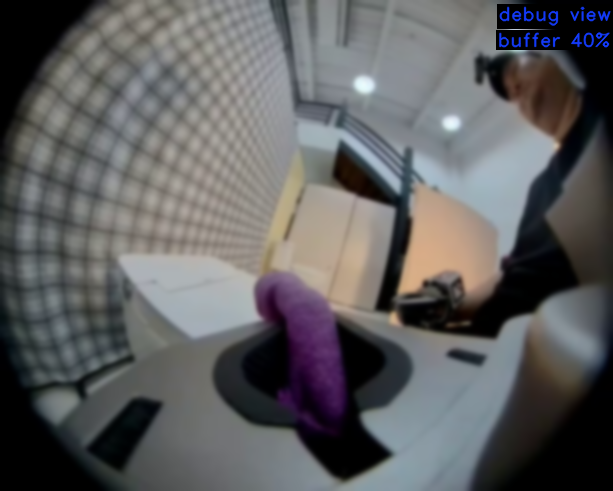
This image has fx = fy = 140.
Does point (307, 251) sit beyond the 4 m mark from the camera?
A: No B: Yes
A
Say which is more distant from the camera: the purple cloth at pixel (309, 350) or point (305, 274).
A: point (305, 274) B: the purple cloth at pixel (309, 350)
A
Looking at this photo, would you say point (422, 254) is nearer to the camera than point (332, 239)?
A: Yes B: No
A
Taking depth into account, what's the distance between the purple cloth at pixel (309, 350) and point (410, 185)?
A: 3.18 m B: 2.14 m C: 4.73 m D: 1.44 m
A
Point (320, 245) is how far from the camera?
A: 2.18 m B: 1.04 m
A
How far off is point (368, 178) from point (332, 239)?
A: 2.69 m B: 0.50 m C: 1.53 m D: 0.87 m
C
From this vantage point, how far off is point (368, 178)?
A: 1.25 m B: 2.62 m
B
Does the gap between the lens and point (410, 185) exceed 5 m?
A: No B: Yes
A
